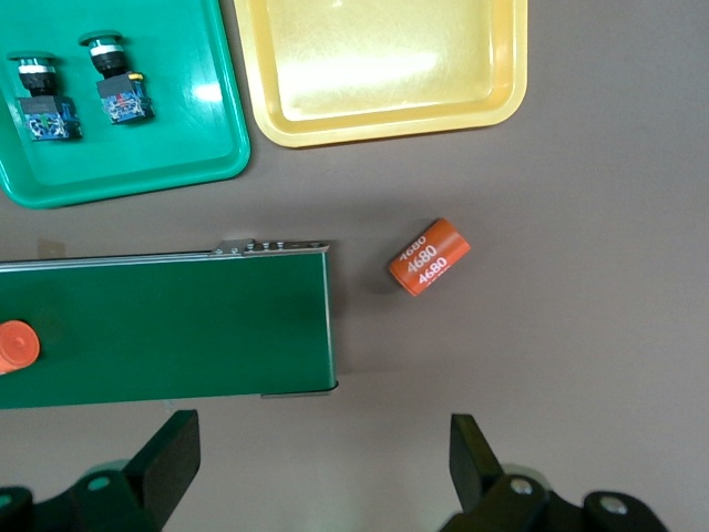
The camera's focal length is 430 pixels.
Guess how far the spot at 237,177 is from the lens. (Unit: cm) Around 45.2 centimetres.
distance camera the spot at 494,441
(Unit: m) Roughly 0.562 metres.
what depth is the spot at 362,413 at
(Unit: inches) Estimated at 21.4 inches.
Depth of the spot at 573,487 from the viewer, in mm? Maybe 590 millimetres.
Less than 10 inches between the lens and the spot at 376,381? no
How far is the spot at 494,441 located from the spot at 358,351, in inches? I'd say 8.9 inches.
